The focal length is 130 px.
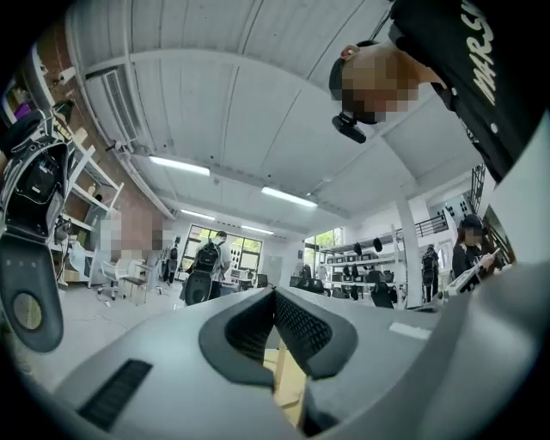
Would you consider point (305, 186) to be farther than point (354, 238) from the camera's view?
No

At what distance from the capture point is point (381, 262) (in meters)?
2.070

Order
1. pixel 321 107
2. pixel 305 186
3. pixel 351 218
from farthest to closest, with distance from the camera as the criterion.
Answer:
pixel 351 218 → pixel 305 186 → pixel 321 107

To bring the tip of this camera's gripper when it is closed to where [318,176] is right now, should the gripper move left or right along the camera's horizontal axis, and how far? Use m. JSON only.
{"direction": "right", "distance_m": 0.859}

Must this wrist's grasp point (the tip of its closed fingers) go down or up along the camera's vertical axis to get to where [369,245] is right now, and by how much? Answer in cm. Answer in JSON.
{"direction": "down", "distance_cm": 48.3}

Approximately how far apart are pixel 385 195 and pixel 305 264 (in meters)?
4.883

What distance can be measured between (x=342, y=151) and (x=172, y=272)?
6116 mm

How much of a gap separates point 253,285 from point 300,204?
3.816 metres

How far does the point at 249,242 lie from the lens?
6.070 meters

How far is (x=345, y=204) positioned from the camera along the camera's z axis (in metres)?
3.125

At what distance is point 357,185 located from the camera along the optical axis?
238.1cm

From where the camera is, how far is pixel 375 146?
1.522 metres

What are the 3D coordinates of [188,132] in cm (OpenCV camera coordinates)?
(-144.8, -150.0, 171.5)

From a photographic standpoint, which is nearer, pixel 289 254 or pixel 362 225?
pixel 289 254

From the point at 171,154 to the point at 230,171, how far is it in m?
1.381

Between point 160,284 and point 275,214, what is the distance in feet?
14.985

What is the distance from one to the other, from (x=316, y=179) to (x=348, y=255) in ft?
6.359

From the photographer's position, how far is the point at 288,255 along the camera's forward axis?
6.212 m

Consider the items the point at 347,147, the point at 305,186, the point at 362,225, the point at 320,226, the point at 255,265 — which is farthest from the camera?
the point at 362,225

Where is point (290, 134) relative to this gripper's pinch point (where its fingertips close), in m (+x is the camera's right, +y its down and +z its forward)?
(0.225, -1.320, 1.575)

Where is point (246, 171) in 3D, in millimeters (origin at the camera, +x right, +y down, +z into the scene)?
(-572, -1020, 2539)

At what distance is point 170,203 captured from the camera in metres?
4.181

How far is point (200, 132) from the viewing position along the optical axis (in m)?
1.727

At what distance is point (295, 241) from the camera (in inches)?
250.37

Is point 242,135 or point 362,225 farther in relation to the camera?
point 362,225

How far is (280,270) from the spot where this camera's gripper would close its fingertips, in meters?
6.179

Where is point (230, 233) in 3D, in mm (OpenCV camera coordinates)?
(-2014, 575, 5847)
